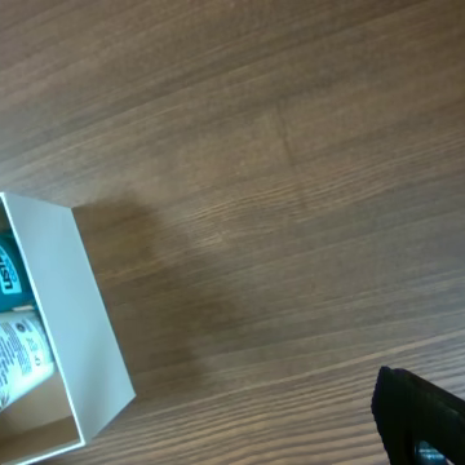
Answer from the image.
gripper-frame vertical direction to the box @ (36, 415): Down
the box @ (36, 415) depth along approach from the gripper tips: 21.2 centimetres
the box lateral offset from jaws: Left 13.9 centimetres
